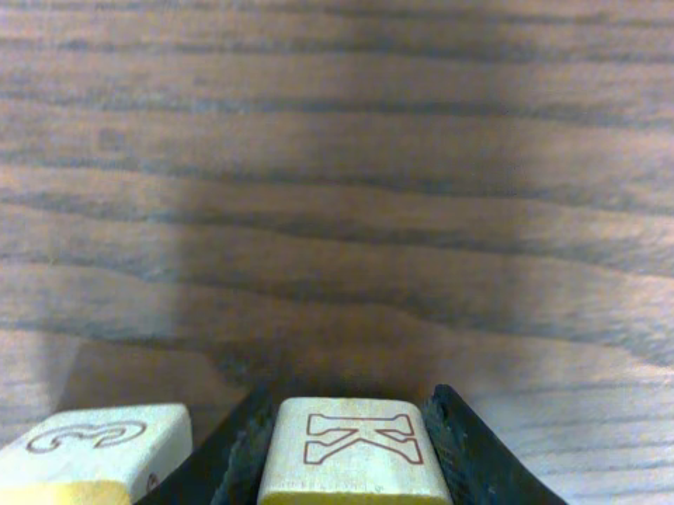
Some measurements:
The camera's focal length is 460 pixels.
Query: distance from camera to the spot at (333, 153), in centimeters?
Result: That's 9.7 centimeters.
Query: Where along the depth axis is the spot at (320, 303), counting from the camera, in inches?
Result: Depth: 3.9 inches.
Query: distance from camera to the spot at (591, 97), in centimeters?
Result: It's about 9.8 centimeters away.
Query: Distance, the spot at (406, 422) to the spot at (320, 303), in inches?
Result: About 1.2 inches, straight-line.
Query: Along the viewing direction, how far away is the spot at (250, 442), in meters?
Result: Close to 0.076 meters.
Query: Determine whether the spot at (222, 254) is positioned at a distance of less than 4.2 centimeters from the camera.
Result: Nope
